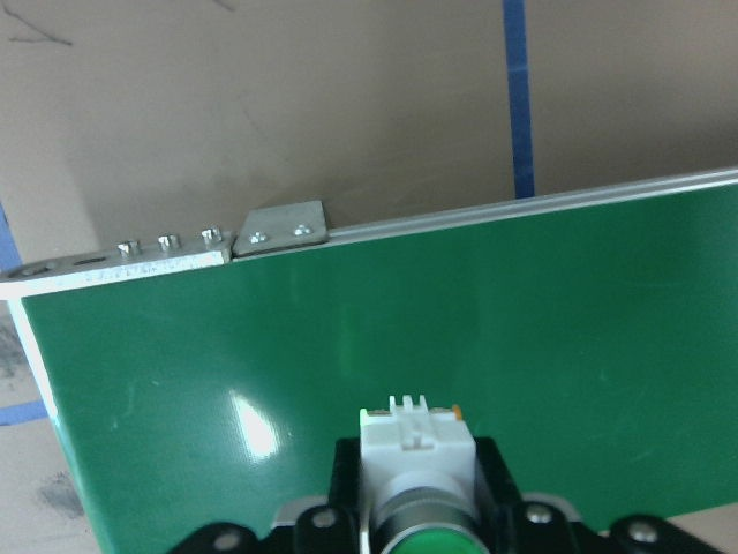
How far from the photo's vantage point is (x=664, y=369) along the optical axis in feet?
0.74

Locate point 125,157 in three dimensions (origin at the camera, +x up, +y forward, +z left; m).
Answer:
(0.052, 0.237, 0.111)

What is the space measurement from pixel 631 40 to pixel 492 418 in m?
0.18

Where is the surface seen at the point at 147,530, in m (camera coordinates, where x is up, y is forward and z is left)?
(-0.105, 0.217, 0.093)

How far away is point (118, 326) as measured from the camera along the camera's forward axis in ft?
0.61

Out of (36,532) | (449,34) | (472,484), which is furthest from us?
(36,532)

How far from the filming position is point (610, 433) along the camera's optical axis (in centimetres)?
23.0

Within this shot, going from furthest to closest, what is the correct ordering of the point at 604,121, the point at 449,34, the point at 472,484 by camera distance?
the point at 604,121, the point at 449,34, the point at 472,484

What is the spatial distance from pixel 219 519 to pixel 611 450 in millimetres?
170

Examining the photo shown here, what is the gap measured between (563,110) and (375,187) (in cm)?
9.7

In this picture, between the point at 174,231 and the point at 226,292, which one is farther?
the point at 174,231

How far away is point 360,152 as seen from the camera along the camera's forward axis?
248mm

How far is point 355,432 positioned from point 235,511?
0.06 meters

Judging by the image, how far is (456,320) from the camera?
20.4 cm

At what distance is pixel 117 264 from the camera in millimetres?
180

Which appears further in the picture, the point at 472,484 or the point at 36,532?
the point at 36,532

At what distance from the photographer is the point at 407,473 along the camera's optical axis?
140mm

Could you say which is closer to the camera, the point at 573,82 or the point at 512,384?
the point at 512,384

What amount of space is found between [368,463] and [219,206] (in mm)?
153

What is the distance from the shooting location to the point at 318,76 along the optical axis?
0.775 ft

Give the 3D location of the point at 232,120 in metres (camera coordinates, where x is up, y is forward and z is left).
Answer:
(0.068, 0.238, 0.064)

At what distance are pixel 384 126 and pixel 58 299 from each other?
15.1 centimetres

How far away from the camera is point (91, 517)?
213 mm
